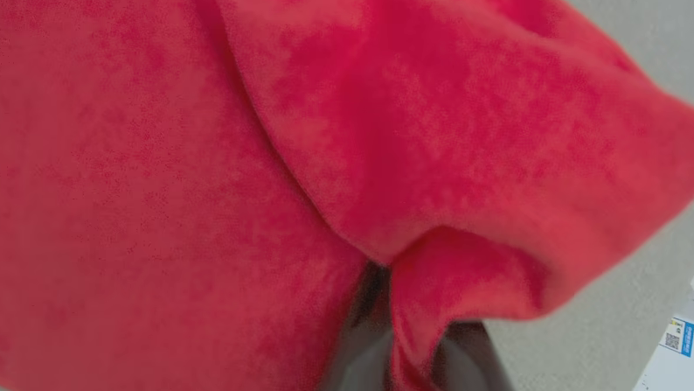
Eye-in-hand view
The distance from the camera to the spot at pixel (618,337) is 244 mm.
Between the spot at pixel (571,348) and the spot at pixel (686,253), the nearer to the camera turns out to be the spot at pixel (571,348).
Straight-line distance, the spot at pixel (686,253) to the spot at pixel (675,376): 741 mm.
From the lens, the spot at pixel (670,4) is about 232 mm away.
